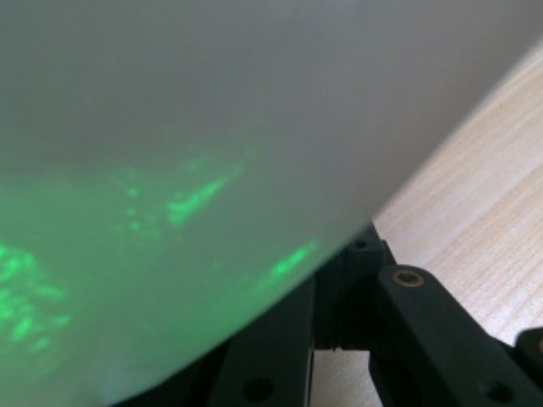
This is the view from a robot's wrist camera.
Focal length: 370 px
**what depth is the spot at (x=482, y=263) at
a. 2.3 in
b. 4.5 in**
b

**quick q: the spot at (x=535, y=133) under 2.4 in from the cam?
a. Yes
b. No**
b

**Guess how far the spot at (x=487, y=243) is from the lens.
a. 4.6 in
b. 8.7 in**
a

**Give the depth of the spot at (x=530, y=372) relative to the camera.
a. 1.1 in
b. 2.0 in
c. 3.6 in**
b

**How far away from the viewer does the spot at (x=386, y=314) sit?
a. 4.4 in
b. 1.6 in
c. 2.6 in**
c

**Give the depth of the spot at (x=313, y=292) relative to the camera.
a. 1.8 in
b. 2.7 in
c. 4.1 in**
b

